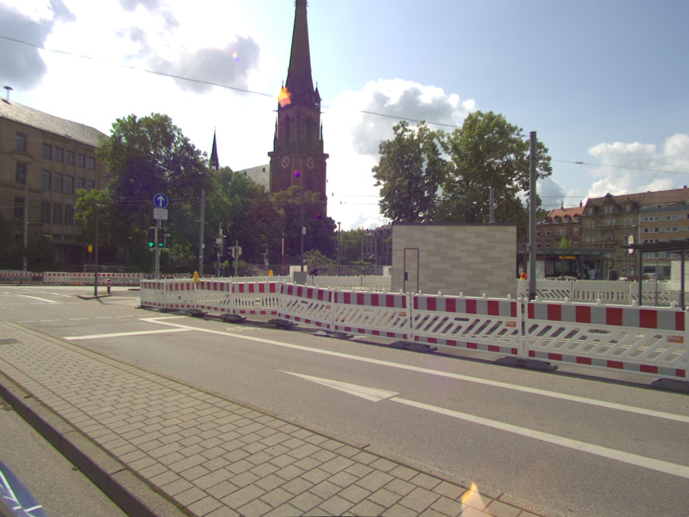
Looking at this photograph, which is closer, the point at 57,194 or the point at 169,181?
the point at 169,181

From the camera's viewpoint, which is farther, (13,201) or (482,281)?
(13,201)

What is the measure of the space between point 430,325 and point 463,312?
5261 mm

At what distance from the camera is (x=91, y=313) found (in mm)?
14756

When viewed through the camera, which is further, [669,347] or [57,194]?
[57,194]

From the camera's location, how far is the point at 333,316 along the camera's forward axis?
1502 centimetres

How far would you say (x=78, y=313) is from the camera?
14.9 m

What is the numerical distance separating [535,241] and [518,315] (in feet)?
38.2

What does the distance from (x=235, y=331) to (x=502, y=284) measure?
7.74 m

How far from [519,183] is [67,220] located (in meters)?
62.8

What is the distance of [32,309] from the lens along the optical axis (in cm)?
1569

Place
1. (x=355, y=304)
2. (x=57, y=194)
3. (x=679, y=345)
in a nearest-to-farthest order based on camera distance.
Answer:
(x=355, y=304)
(x=679, y=345)
(x=57, y=194)

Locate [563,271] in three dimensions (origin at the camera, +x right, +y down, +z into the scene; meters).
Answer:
(14.59, 0.83, 28.74)

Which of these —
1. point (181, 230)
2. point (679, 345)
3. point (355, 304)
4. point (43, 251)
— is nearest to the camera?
point (355, 304)

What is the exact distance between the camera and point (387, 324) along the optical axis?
13.3 meters

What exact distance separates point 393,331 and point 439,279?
2201mm

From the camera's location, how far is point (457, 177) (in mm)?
49898

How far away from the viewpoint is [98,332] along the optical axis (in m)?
9.80

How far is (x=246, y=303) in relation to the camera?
19.3m

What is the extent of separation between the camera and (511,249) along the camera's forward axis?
12.7 meters

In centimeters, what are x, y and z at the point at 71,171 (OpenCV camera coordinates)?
(-4047, -1250, 6321)

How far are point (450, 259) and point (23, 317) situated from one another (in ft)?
43.4

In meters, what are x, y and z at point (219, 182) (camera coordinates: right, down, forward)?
(-18.25, -10.76, 62.52)
